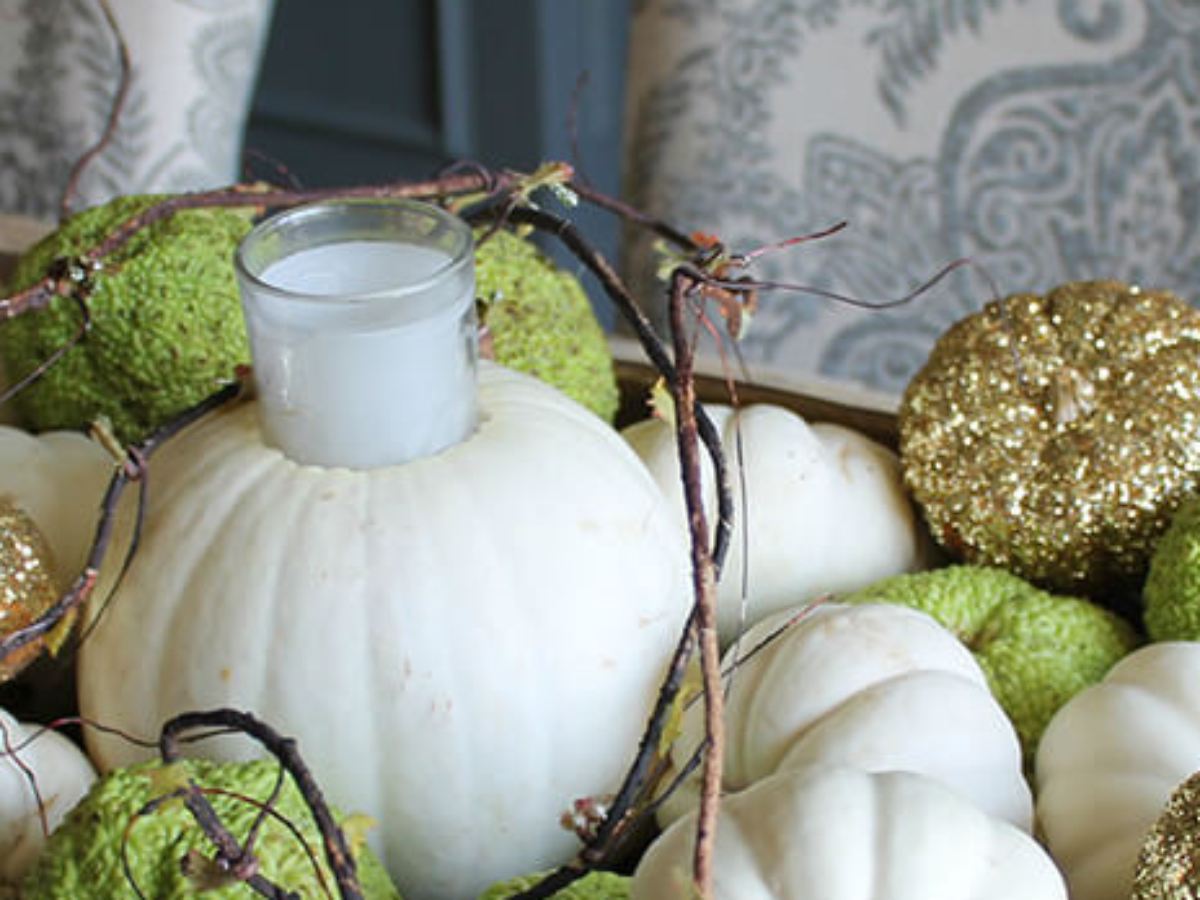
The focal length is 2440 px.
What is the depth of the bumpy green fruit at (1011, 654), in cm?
66.0
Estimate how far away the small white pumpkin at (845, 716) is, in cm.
60.3
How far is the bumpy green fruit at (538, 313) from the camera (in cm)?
71.1
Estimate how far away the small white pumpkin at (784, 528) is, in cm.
69.0
